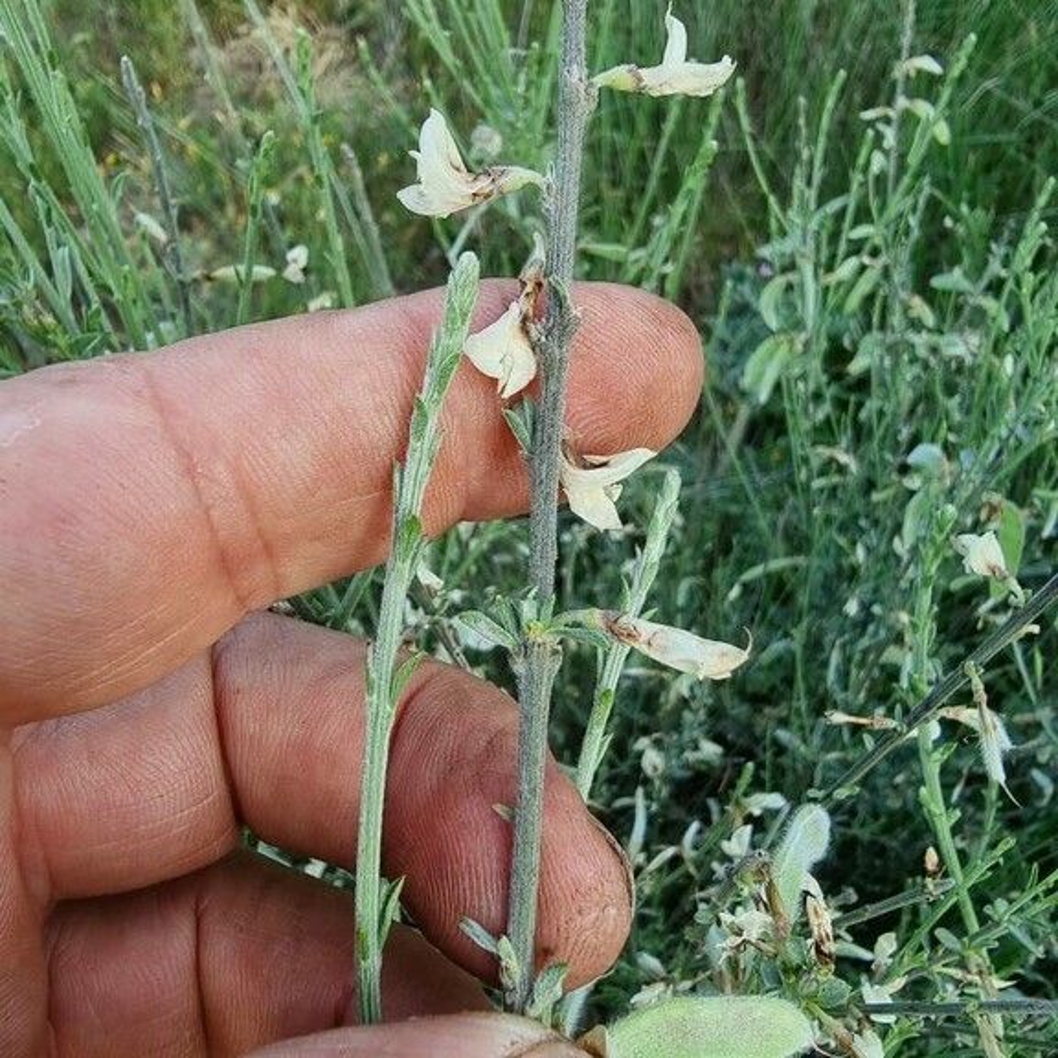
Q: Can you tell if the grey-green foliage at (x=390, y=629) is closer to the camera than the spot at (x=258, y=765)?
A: Yes
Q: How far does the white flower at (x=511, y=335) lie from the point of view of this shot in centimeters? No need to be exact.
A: 18 centimeters
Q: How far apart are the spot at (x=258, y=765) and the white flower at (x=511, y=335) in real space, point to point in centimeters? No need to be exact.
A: 7 centimeters
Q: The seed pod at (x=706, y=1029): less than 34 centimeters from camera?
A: Yes
